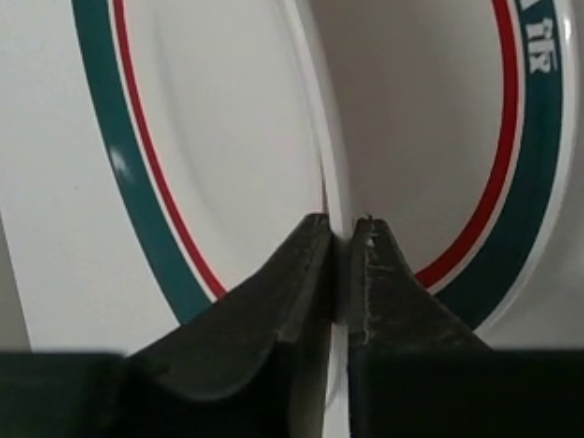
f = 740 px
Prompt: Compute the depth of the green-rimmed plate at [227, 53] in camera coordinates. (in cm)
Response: 21.8

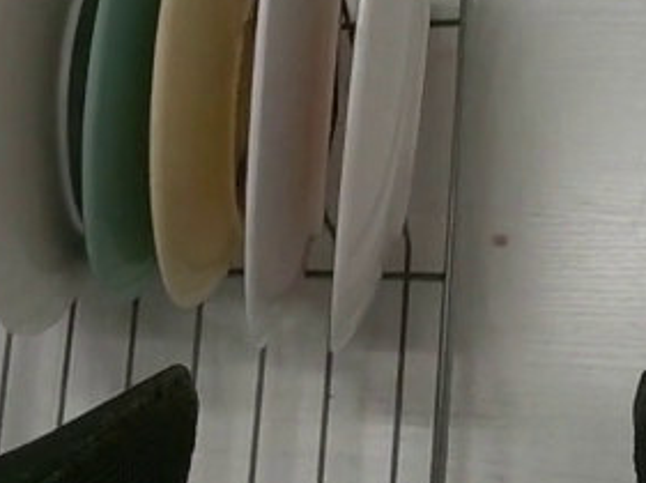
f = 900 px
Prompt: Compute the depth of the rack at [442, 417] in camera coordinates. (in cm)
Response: 36.5

